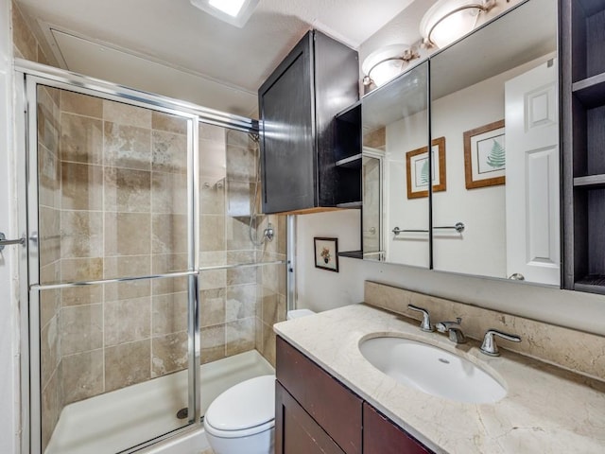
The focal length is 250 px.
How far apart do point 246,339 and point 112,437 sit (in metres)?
1.02

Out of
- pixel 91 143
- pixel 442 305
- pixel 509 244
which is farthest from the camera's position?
pixel 91 143

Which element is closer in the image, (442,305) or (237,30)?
(442,305)

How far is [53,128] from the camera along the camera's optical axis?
1506 millimetres

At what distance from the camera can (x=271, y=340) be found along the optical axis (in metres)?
2.06

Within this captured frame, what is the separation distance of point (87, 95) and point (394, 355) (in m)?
1.94

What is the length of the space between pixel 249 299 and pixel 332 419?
5.42 feet

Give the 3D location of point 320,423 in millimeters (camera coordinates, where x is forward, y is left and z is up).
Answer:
(792, -58, -618)

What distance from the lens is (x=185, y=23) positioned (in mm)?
1256

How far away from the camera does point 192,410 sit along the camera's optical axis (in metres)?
1.59

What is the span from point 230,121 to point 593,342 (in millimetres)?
1908

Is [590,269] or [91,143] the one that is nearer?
[590,269]

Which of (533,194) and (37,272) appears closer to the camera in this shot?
(533,194)

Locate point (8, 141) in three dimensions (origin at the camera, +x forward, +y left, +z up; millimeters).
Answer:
(1071, 1255, 365)

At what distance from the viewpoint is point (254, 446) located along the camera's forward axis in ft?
3.80

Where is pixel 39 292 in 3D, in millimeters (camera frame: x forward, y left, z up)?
(1207, 1264, -315)

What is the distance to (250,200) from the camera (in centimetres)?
219

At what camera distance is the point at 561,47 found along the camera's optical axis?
2.05 feet

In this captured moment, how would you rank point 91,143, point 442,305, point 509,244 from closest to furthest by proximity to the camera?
point 509,244
point 442,305
point 91,143

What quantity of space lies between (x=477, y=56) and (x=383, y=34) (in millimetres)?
615

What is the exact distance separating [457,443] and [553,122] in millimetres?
802

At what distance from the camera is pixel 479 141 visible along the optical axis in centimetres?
82

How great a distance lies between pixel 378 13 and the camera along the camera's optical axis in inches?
46.8
